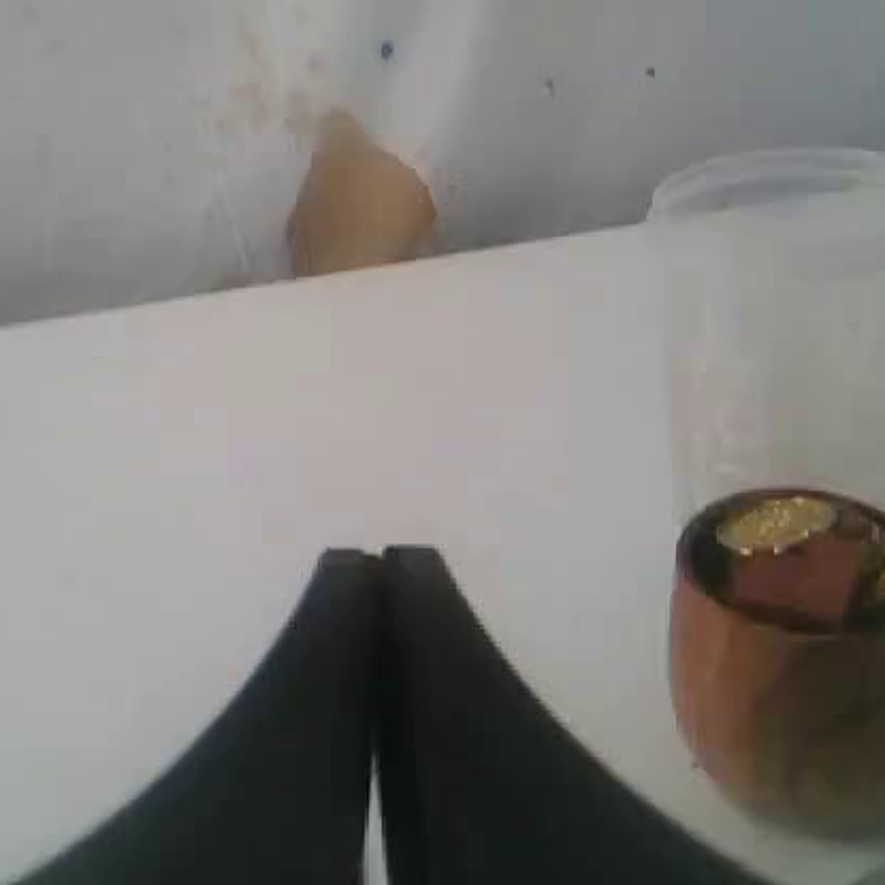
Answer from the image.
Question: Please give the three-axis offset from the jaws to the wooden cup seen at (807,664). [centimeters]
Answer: Right by 11.7 cm, down by 11.2 cm, forward by 13.3 cm.

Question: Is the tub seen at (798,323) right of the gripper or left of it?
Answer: Right.

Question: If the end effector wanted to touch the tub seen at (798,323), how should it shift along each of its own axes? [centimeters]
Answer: Right by 14.2 cm, down by 4.9 cm, forward by 22.5 cm.

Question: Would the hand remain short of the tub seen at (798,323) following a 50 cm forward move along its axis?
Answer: Nope.

